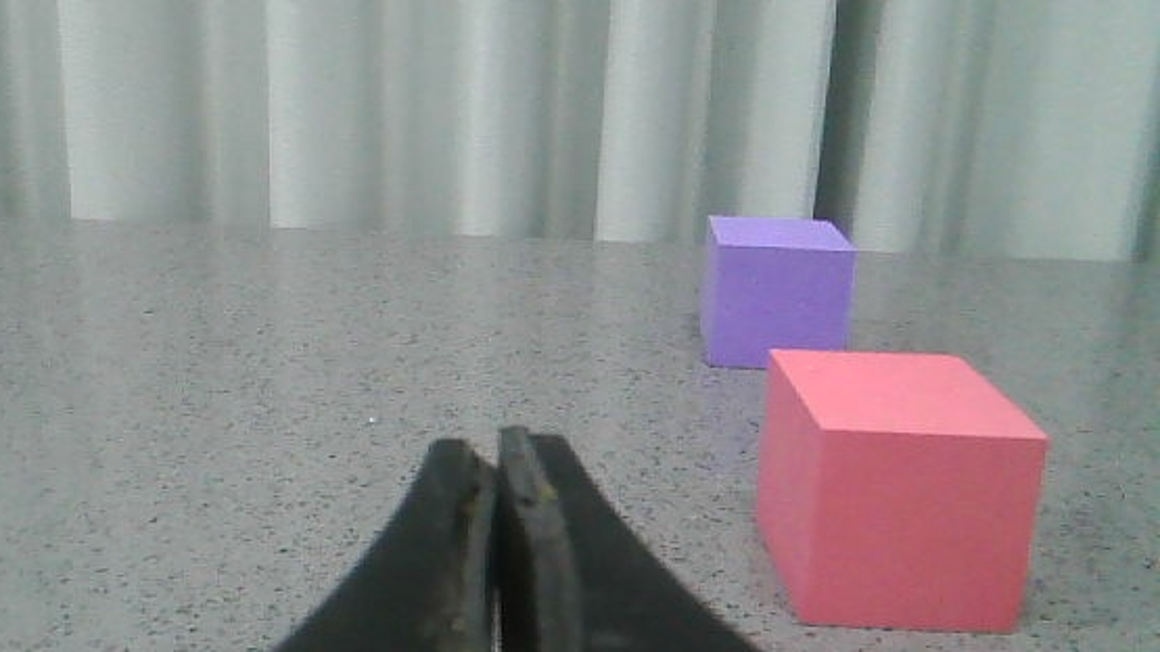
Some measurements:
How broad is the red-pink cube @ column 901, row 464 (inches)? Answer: roughly 3.2 inches
